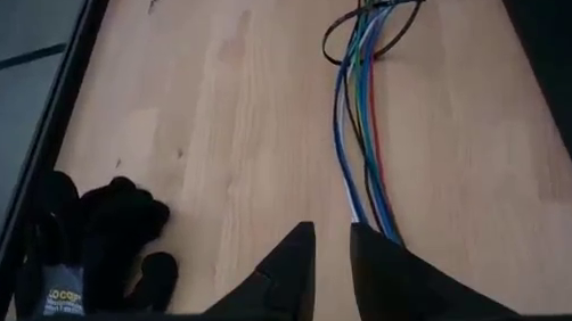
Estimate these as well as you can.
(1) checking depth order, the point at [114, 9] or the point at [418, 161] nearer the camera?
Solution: point at [418, 161]
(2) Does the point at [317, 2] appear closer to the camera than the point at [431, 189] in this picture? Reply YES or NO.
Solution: NO.
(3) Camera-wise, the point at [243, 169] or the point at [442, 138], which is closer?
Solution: point at [442, 138]
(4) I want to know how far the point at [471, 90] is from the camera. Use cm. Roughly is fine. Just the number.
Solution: 26
